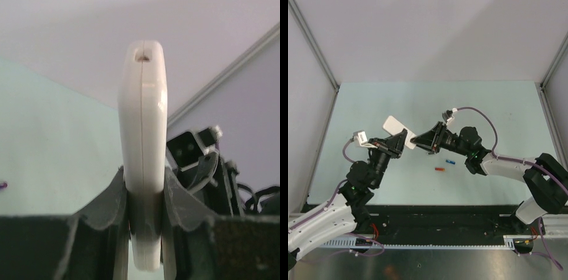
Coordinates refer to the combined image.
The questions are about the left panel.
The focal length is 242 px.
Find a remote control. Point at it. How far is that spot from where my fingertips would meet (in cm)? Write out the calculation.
Where the fingertips would meet: at (147, 162), depth ≈ 14.9 cm
Remote control: at (144, 138), depth ≈ 8.9 cm
Ahead = object depth - fingertip depth = 8.9 - 14.9 = -6.0 cm
Right of the fingertips ≈ 0.0 cm
Down from the fingertips ≈ -1.6 cm
Distance = sqrt(ahead^2 + right^2 + down^2) = sqrt((-6.0)^2 + 0.0^2 + (-1.6)^2) = 6.2 cm
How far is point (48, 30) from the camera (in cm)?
55.9
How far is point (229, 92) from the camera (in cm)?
92.8
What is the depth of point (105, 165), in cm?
61.4
